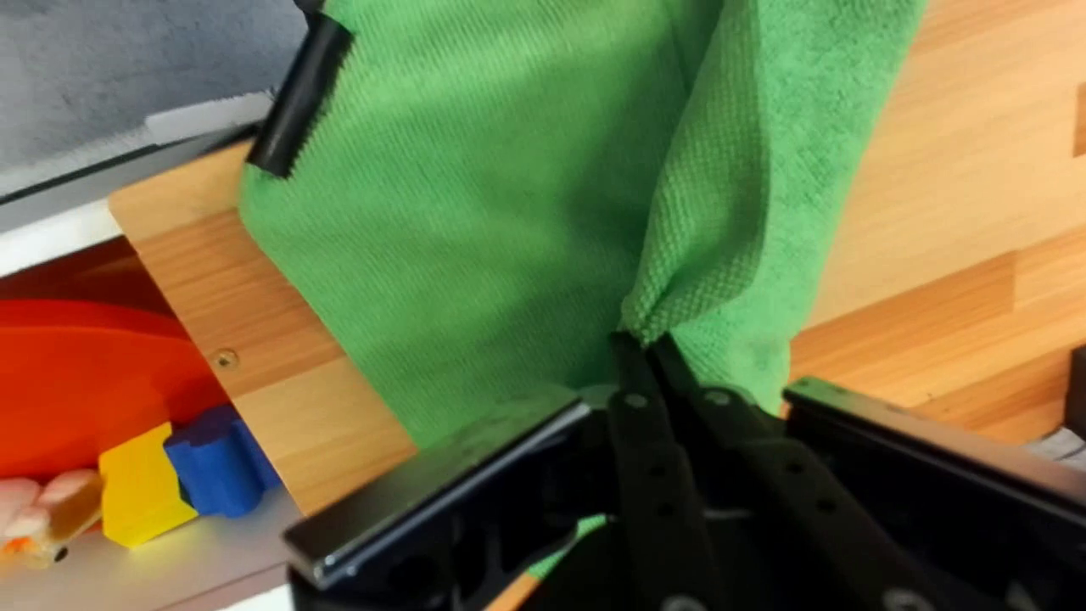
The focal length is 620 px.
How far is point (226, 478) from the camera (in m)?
0.312
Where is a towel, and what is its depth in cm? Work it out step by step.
Location: (574, 166)
Edge pixels: (244, 223), (836, 223)
Size in the image = 836 − 244 = 592 px
Physical size ≈ 18.1 cm
Distance = focal length × physical size ÷ size in the image = 620 × 18.1 ÷ 592 = 19.0 cm
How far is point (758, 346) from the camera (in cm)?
18.5
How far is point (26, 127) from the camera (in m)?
0.794
